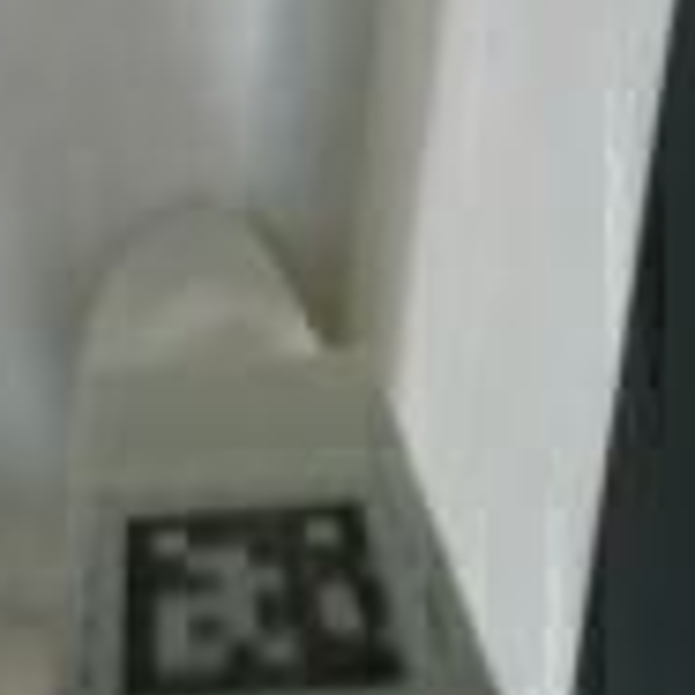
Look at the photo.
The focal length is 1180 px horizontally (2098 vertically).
- Is the spot at pixel 11,190 less than 9 inches from the camera? Answer yes or no.
- Yes.
- Tell me the distance between the camera and the spot at pixel 257,48.
- ~6.1 inches.
- distance from camera to the spot at pixel 3,624?
- ~6.0 inches.
- The spot at pixel 153,310 is how far from the camera?
- ~5.2 inches.
- How long would a straight line from the spot at pixel 399,198 to the spot at pixel 362,175 be?
- ~0.7 inches.
